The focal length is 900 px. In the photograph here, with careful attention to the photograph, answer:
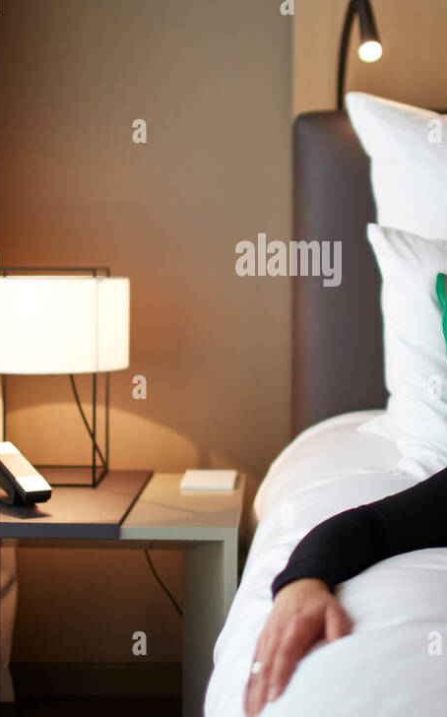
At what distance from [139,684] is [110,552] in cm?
33

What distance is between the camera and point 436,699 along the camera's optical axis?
0.72 meters

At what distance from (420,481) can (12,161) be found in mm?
1393

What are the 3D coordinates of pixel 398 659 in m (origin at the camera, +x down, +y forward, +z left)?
(0.26, 0.80, -0.16)

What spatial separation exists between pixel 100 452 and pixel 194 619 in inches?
21.7

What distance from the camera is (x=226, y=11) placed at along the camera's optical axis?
2.20m

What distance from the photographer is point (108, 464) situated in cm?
230

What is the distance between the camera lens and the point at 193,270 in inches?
88.4

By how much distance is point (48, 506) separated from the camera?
1798 millimetres

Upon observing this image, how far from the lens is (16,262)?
2.26 m

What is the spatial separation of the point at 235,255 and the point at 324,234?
0.28 metres

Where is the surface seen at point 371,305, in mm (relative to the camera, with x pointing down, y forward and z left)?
(-121, 2018, -338)

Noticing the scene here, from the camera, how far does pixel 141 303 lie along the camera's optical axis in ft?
7.40

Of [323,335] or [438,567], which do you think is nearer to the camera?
[438,567]

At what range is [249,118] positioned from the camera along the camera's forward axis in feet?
7.28

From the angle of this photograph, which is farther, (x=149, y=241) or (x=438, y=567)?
(x=149, y=241)

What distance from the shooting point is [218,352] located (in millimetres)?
2260

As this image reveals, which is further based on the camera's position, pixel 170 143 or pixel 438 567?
pixel 170 143

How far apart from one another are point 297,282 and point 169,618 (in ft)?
2.95

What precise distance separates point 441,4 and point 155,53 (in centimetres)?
71

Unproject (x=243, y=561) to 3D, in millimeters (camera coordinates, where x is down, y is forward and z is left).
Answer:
(485, 2185, -51)
